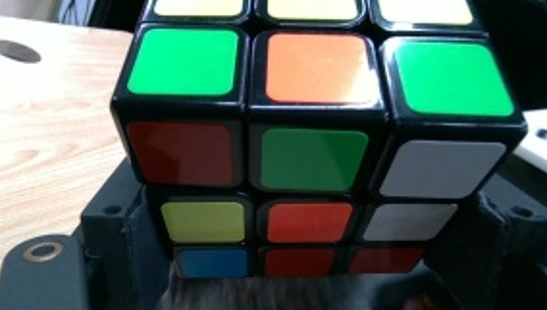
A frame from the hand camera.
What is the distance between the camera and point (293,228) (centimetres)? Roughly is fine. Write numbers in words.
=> Eight centimetres
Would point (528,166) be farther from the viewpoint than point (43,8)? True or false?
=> False
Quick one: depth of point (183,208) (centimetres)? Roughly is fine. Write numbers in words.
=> Seven centimetres
